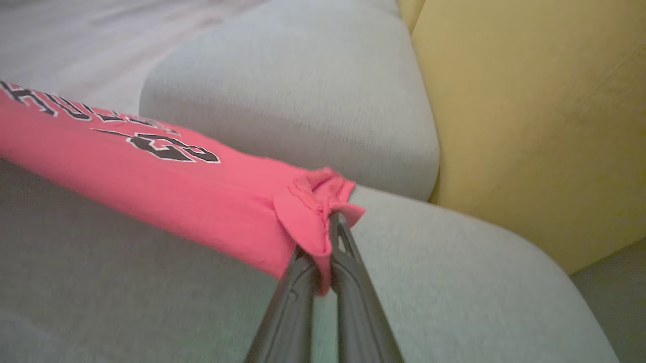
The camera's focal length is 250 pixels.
How far is the yellow backrest at (530, 126) away from pixel (432, 262)? [m] -> approx. 0.252m
How far into the scene is the yellow backrest at (530, 126), counting from the camera? [m] -> approx. 0.324m
Depth of pixel (115, 56) from the viewer? [m] -> approx. 1.048m
Give me the depth of pixel (432, 262). [m] -> approx. 0.234m
How far back from the lens is pixel (211, 22)? [m] -> approx. 1.502m
